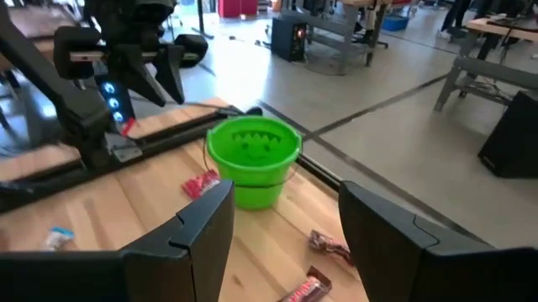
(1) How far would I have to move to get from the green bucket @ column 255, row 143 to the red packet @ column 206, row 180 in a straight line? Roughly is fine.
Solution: 13 centimetres.
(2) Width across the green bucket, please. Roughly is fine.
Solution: 16 centimetres.
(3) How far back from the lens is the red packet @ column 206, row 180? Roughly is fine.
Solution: 58 centimetres.
